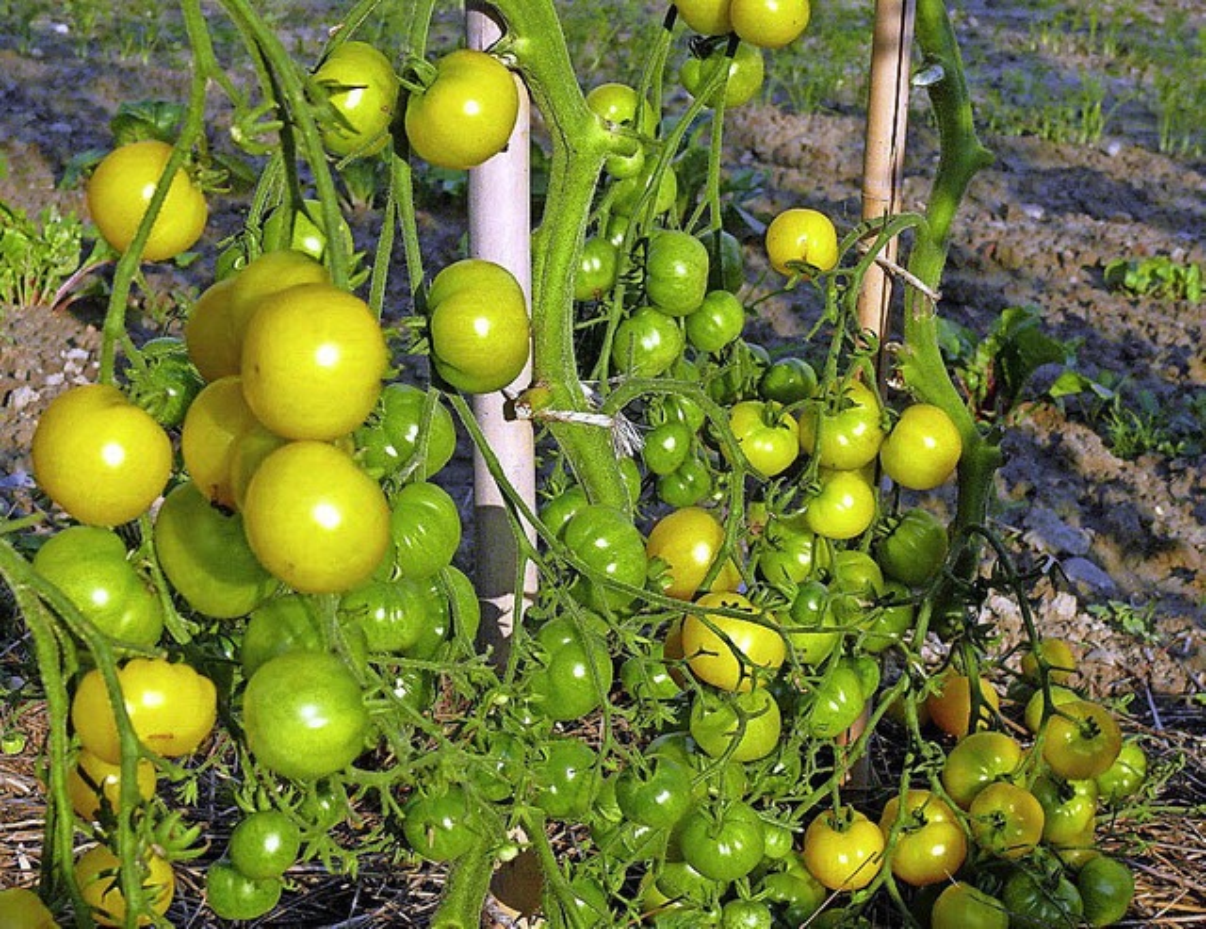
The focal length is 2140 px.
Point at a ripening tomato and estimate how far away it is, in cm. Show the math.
Location: (313, 362)
Edge pixels: (302, 438), (323, 285)
Span in the image = sqrt((323 - 302)^2 + (438 - 285)^2) = 154 px
True span ≈ 5.2 cm
Distance = focal length * true span / span in the image = 2140 * 5.2 / 154 = 72.3 cm
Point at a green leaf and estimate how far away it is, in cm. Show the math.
Location: (1024, 351)
Edge pixels: (1009, 407), (1031, 308)
Span in the image = sqrt((1031 - 1009)^2 + (407 - 308)^2) = 101 px
True span ≈ 6.6 cm
Distance = focal length * true span / span in the image = 2140 * 6.6 / 101 = 139.8 cm
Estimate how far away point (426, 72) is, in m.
0.806
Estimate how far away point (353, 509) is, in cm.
72.4
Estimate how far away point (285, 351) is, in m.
0.712
